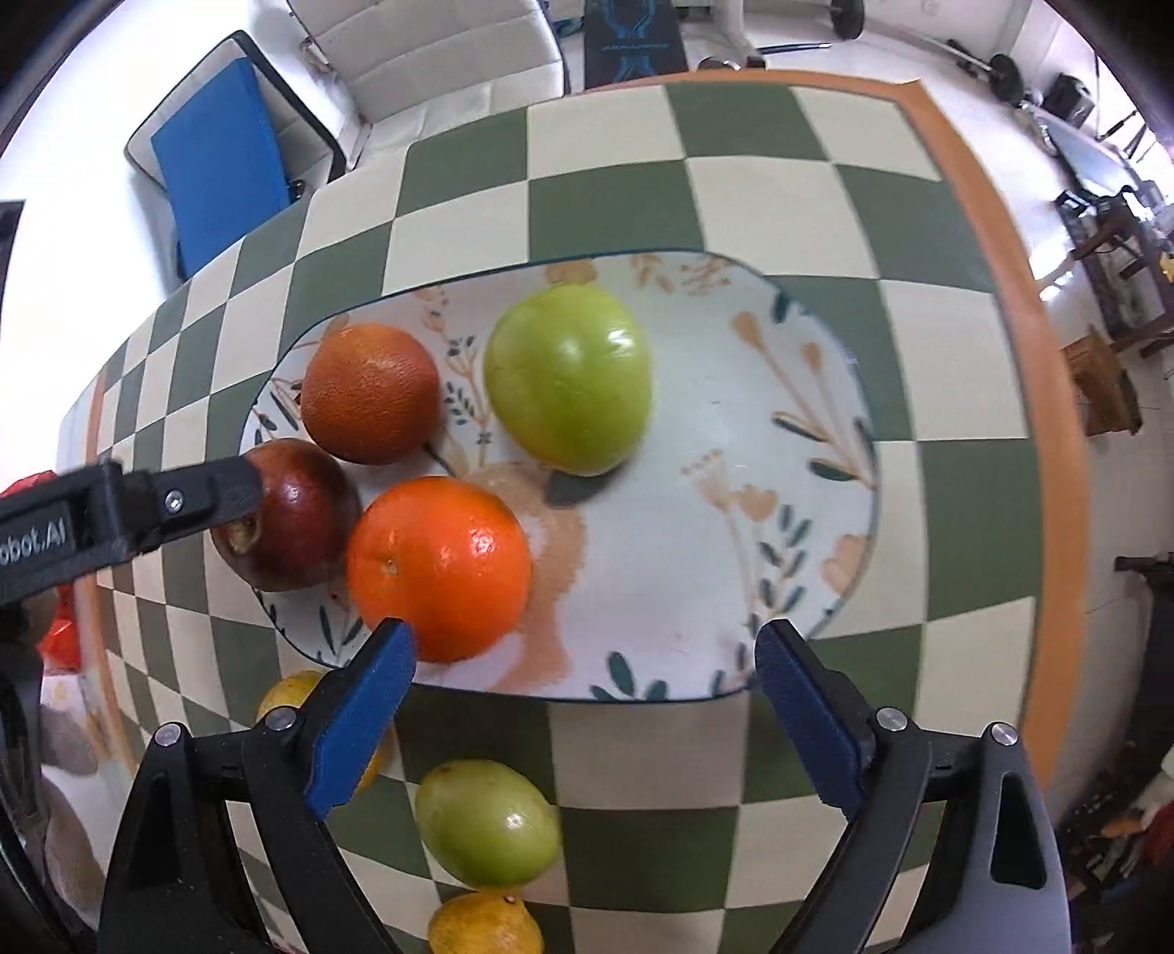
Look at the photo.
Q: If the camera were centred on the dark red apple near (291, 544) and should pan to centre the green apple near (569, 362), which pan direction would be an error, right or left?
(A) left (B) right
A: (A)
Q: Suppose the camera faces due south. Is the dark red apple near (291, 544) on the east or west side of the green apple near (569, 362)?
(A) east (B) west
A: (A)
